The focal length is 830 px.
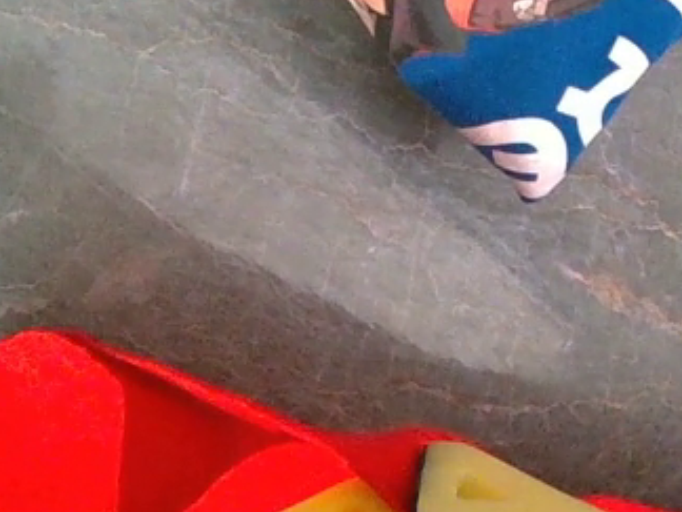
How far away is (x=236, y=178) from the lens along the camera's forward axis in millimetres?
233

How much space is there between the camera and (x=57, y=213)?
0.217 meters

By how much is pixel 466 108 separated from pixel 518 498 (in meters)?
0.137

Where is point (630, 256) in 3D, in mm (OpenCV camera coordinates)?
(104, 0, 291)

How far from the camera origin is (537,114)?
20.2 cm

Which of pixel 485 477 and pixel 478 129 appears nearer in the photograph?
pixel 485 477

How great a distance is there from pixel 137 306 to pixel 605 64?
0.454 ft

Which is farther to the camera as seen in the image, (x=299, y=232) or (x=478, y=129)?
(x=299, y=232)

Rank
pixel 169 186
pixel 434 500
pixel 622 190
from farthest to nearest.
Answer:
1. pixel 622 190
2. pixel 169 186
3. pixel 434 500

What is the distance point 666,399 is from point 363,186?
151mm

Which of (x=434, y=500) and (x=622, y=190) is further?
(x=622, y=190)

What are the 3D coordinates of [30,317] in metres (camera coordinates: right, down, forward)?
(-0.079, 0.015, 0.220)

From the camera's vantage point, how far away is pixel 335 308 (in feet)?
0.824

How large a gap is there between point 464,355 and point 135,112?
128 millimetres

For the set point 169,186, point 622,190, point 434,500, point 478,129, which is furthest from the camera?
point 622,190

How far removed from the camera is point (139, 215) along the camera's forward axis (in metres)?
0.225

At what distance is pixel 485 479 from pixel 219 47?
0.167 meters

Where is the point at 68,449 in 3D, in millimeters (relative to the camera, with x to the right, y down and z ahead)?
(-70, 50, 224)

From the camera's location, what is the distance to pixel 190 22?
0.221m

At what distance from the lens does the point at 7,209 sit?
0.698 feet

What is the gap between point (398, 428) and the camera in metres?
0.267

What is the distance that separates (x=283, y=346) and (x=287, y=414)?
0.068ft

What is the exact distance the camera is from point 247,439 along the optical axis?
0.231 m
